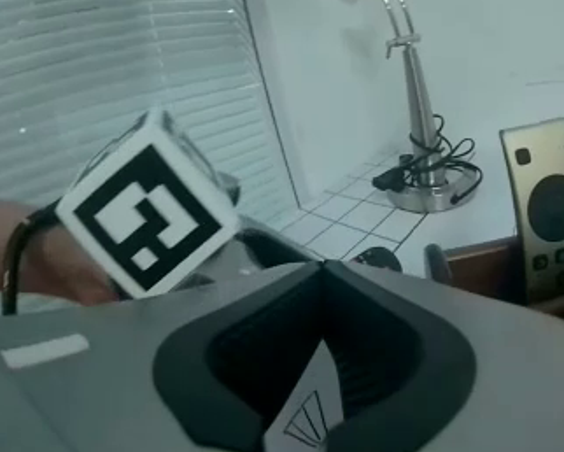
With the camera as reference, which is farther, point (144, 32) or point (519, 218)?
point (144, 32)

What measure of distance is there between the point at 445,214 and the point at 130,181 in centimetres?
36.7

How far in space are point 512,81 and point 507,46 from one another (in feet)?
0.219

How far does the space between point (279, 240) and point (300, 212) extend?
0.260 m

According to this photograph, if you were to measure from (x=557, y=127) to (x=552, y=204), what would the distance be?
41mm

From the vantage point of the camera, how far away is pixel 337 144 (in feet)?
1.706

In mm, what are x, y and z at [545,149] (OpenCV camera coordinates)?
(131, -27, 91)

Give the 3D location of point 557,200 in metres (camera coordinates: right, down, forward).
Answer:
(0.136, -0.001, 0.093)

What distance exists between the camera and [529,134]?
0.093 metres

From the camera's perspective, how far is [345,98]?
503 mm

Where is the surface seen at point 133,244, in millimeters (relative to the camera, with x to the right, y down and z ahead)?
(-67, 11, 121)

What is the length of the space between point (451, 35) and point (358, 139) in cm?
30.0

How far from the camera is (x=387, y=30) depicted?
1.460 feet

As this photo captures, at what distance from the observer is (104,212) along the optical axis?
4.47 inches

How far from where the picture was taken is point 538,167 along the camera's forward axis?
0.094 meters

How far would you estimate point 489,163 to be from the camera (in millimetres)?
386

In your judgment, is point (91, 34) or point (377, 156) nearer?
point (91, 34)

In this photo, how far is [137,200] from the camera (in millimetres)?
114

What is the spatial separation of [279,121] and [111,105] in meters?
0.270

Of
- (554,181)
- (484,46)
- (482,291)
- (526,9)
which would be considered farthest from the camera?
(484,46)

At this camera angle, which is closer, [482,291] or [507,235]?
[482,291]

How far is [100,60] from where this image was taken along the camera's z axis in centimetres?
29.5

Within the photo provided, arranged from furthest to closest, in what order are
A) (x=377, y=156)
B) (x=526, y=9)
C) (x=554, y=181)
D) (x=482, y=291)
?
(x=377, y=156) → (x=526, y=9) → (x=482, y=291) → (x=554, y=181)
